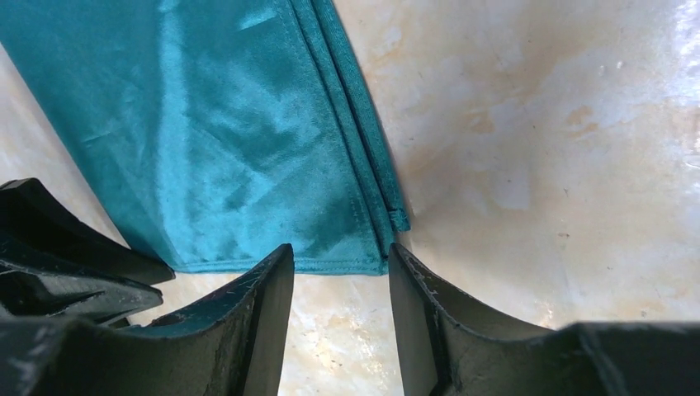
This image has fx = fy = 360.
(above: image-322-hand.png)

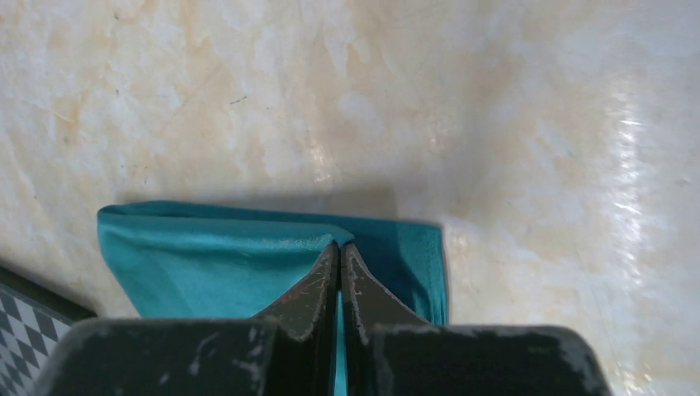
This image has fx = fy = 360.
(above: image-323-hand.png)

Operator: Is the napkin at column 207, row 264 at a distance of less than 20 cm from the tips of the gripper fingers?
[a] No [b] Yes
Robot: [b]
